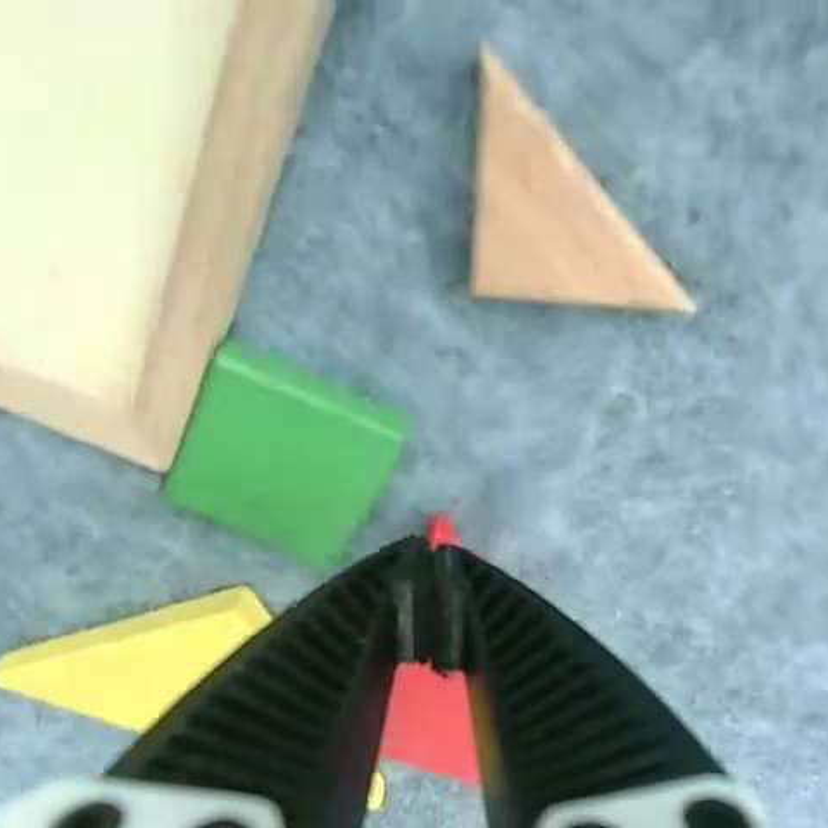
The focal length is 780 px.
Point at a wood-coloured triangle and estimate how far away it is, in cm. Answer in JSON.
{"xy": [547, 214], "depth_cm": 11.1}
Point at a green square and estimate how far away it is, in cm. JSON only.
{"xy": [287, 452], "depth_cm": 13.6}
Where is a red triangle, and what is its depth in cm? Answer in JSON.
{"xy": [430, 715], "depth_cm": 17.5}
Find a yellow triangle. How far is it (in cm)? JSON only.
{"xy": [131, 656], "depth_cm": 16.8}
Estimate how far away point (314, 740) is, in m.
0.084
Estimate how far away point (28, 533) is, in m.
0.161
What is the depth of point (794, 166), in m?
0.113
